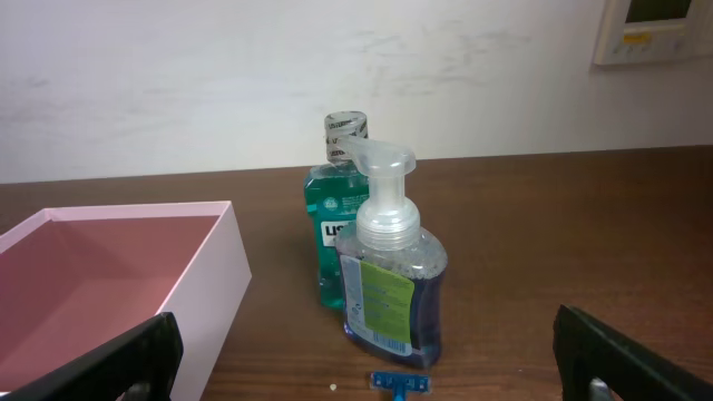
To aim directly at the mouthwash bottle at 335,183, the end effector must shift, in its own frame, down.
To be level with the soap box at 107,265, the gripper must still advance 24 centimetres.
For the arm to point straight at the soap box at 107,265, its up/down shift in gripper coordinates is 15 centimetres down.
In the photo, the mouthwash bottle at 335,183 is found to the left of the gripper.
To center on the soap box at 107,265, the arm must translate left.
